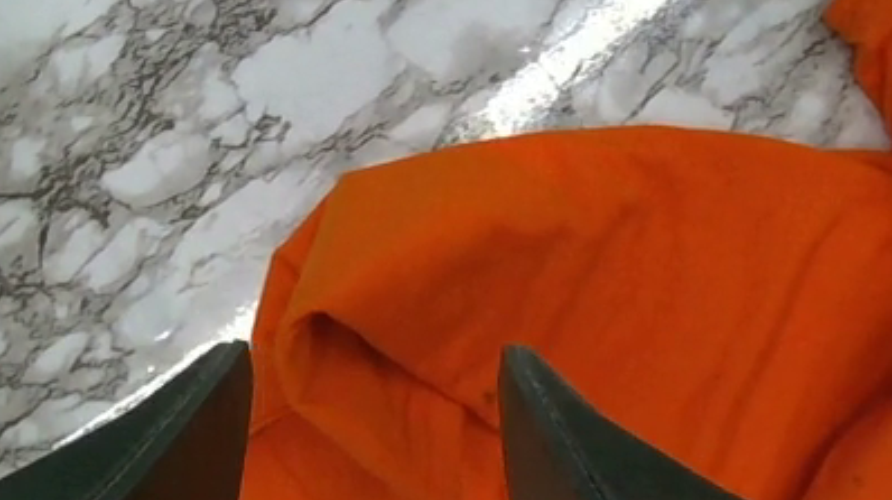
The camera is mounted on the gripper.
Which border of the frame, right or left, lies furthest from the orange fabric @ 837,330? left
Drag the orange fabric @ 837,330 horizontally toward the nearest side edge of the frame. Which of its sides is at the front, right or left? right
